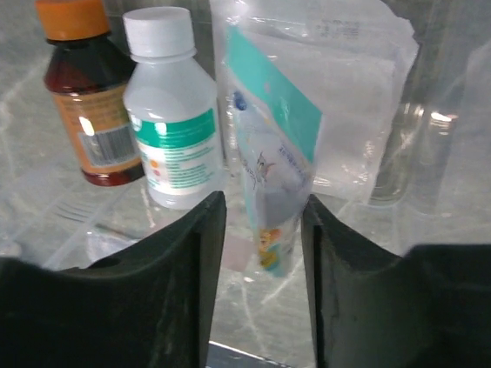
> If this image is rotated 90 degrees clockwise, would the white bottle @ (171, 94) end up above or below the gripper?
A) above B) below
A
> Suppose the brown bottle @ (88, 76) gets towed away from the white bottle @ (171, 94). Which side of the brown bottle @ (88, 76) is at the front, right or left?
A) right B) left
B
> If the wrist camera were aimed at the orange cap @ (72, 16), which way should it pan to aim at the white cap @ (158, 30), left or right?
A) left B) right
B
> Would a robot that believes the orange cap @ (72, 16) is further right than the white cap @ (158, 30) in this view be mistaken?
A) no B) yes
B
